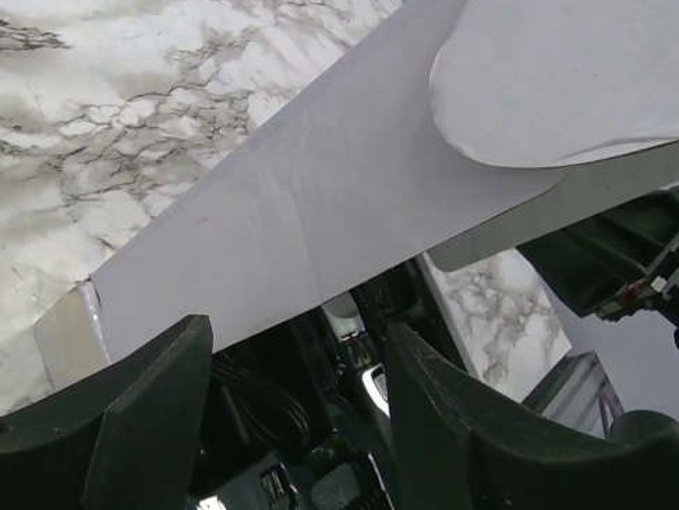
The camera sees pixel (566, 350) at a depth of 71.6 centimetres.
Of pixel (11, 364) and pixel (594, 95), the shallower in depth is pixel (594, 95).
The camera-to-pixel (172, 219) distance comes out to 20.3 centimetres.
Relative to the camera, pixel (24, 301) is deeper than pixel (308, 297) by 8.1 centimetres.
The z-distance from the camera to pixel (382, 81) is 15.6 centimetres.
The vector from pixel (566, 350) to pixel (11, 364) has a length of 65.5 centimetres.
